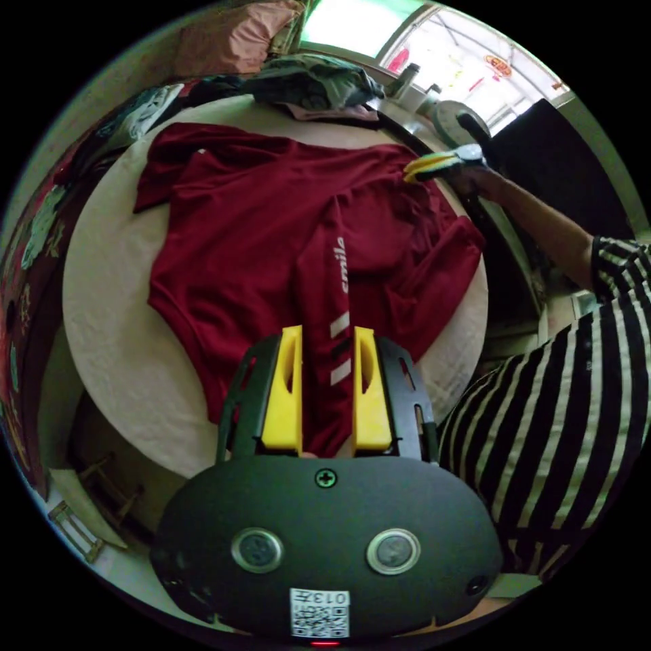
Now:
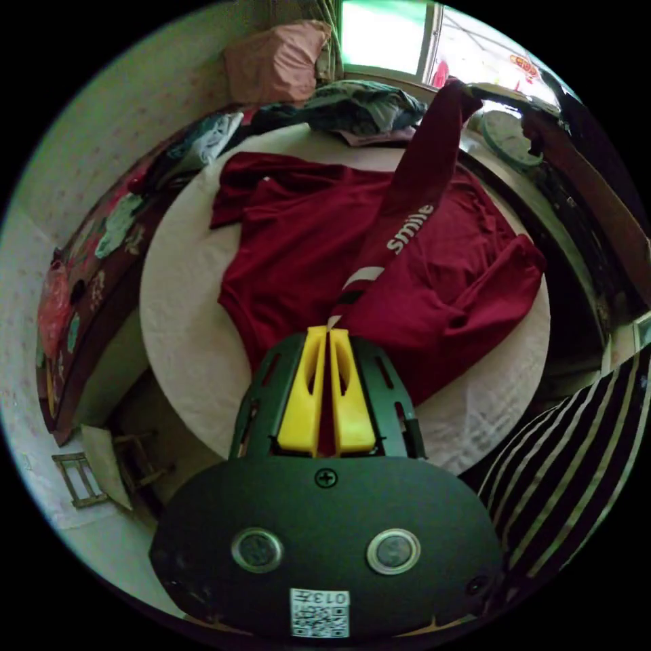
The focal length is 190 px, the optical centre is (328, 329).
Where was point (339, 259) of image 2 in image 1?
[285, 240]
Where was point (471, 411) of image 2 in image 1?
[427, 382]
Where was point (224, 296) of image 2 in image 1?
[154, 294]
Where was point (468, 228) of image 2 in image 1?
[413, 208]
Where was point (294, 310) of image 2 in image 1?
[239, 303]
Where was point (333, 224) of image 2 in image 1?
[277, 202]
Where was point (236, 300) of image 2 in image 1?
[169, 298]
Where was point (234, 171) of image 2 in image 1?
[165, 144]
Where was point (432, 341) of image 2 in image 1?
[387, 322]
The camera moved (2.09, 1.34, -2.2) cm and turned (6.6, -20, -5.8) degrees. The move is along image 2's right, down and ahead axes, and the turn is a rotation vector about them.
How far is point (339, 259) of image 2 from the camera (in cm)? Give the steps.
Same point in image 1: (285, 240)
Lens distortion: too large to triangulate
Estimated depth ~ 25.9 cm
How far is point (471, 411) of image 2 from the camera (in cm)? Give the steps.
Same point in image 1: (427, 382)
Lens distortion: too large to triangulate
Estimated depth ~ 20.7 cm
